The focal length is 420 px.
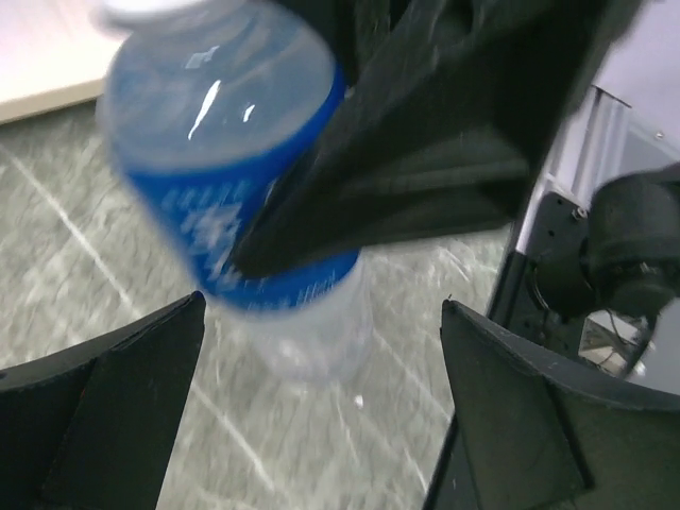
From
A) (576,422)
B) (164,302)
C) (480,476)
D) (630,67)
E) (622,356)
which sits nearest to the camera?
(576,422)

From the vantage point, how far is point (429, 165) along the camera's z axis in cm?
9.5

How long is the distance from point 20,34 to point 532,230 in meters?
0.43

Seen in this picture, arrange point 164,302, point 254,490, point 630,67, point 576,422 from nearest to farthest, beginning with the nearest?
point 576,422 → point 254,490 → point 164,302 → point 630,67

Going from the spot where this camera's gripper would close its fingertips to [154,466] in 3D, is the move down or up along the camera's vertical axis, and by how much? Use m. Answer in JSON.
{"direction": "down", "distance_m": 0.039}

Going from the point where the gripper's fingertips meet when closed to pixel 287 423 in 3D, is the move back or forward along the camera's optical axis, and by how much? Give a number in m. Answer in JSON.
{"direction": "forward", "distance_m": 0.143}

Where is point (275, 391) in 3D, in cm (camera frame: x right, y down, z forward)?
(-4.5, 9.6, 29.7)

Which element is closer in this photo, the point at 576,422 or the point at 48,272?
the point at 576,422

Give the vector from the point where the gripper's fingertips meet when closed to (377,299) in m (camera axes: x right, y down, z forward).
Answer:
(0.038, 0.016, 0.192)

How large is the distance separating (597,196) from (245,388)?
0.29m

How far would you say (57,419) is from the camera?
0.07 meters

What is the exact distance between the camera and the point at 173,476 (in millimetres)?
264

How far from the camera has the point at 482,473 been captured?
4.15 inches

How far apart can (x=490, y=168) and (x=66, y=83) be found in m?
0.29

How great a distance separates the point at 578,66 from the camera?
7.3 centimetres

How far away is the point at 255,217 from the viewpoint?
0.328 feet

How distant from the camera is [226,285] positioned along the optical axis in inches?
4.70

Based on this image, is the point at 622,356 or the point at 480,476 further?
the point at 622,356

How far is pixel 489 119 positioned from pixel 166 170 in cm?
7.0

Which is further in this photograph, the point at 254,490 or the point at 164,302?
the point at 164,302

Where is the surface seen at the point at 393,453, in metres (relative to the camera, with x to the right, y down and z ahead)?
(0.040, 0.143, 0.303)

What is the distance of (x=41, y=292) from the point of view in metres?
0.28

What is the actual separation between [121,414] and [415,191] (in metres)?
0.09

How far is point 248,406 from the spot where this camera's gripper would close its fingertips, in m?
0.17

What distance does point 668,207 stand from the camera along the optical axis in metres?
0.26

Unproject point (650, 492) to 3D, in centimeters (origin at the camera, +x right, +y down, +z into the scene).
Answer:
(4.1, 3.1, 5.4)

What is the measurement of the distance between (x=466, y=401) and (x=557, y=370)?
4.0 cm
